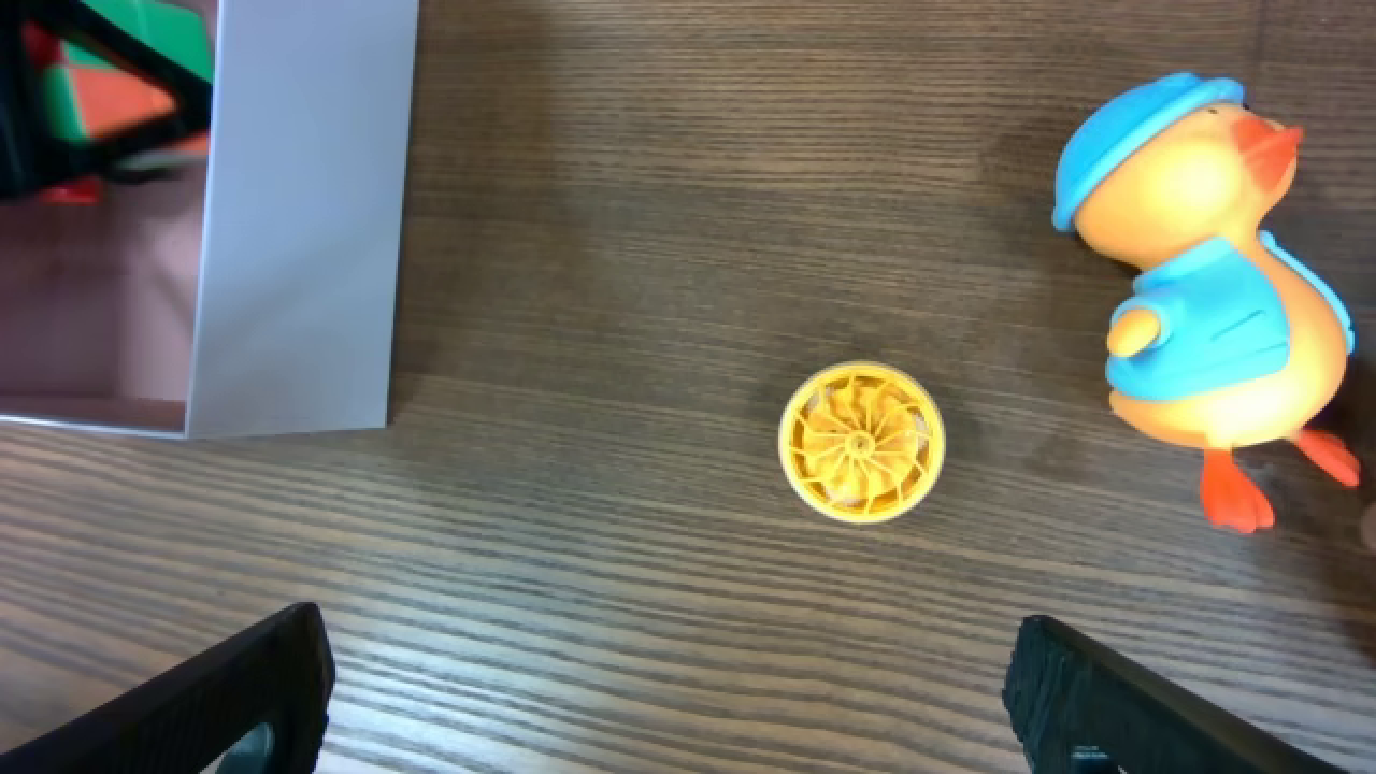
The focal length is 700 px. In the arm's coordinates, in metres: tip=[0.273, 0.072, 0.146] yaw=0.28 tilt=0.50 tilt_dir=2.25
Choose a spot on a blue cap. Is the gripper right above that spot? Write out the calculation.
Blue cap: at (1164, 99)
Where the gripper would land: (774, 494)
Offset right in the image ≈ 0.108 m
Offset up in the image ≈ 0.116 m
Image right, in the arm's axes = (cos(yaw), sin(yaw)) = (cos(0.28), sin(0.28)) = (0.961, 0.276)
Image up, in the arm's axes = (-sin(yaw), cos(yaw)) = (-0.276, 0.961)
Move = offset right × image right + offset up × image up = 0.108 × (0.961, 0.276) + 0.116 × (-0.276, 0.961) = (0.072, 0.141) m
Target = tip + move = (0.273, 0.072) + (0.072, 0.141) = (0.345, 0.213) m
Distance to move = √(0.072² + 0.141²) = 0.158 m
Lined up (within 0.02 m)? 0.158 ≥ 0.02, so no
